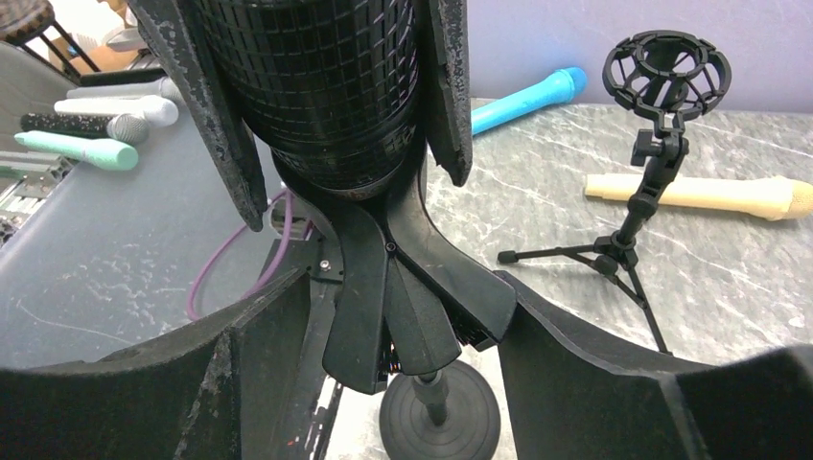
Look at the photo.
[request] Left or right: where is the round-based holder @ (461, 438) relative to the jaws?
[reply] right
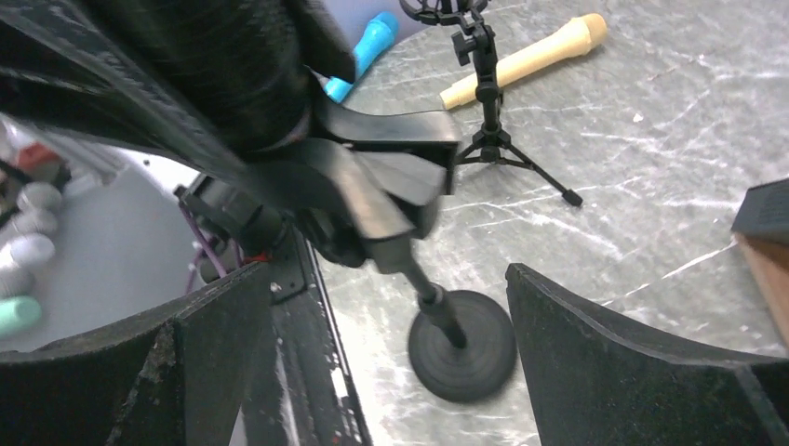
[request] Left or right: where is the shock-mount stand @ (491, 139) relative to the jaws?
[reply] right
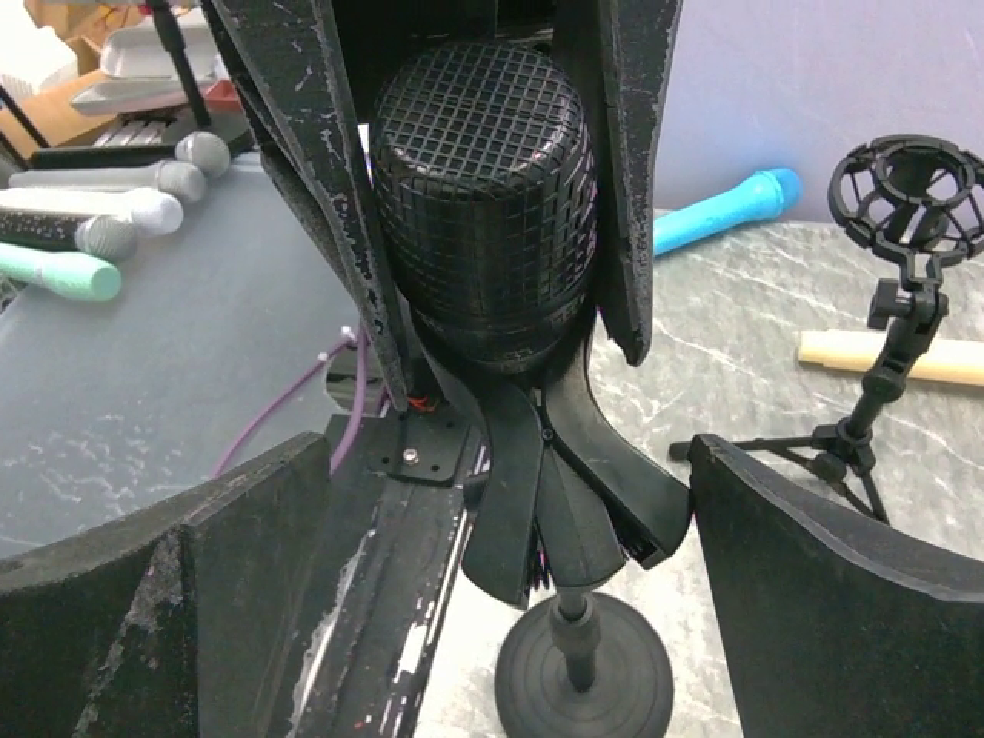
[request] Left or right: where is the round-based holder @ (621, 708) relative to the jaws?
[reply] right
